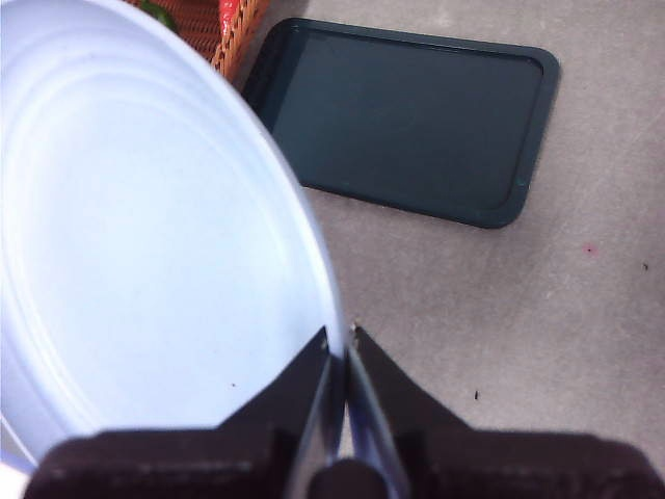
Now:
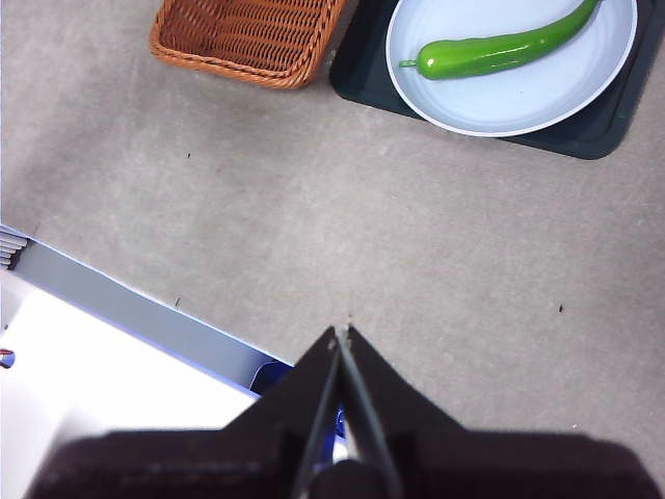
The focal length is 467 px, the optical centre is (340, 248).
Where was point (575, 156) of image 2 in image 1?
[477, 226]
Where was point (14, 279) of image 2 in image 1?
out of view
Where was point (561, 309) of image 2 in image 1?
[477, 396]
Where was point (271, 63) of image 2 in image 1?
hidden
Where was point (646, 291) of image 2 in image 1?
[563, 371]
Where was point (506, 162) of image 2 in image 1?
[409, 234]
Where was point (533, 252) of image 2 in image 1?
[443, 331]
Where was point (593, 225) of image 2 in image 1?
[502, 299]
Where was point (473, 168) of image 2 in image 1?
[375, 241]
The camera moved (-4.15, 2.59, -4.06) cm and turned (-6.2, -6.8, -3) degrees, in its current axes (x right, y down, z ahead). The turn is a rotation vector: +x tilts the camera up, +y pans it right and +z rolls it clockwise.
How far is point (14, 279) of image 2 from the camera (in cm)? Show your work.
In image 1: out of view, so can't triangulate
Depth by eye ≈ 54.6 cm
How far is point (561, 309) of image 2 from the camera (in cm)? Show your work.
In image 1: (477, 396)
Lens distortion: small
Corrected for the turn = (477, 396) rotated by (6.2, 6.8, 3) degrees = (528, 355)
Disparity in y = 355 − 309 = 46 px
Pixels from centre = 355 − 248 = 107 px
Depth = (focal length × move down − pixels from centre × move ahead) ÷ disparity = (467 × 2.59 − 107 × (-4.06)) ÷ 46 = (1209.53 − (-434.42)) ÷ 46 = 1643.95 ÷ 46 = 35.7 cm
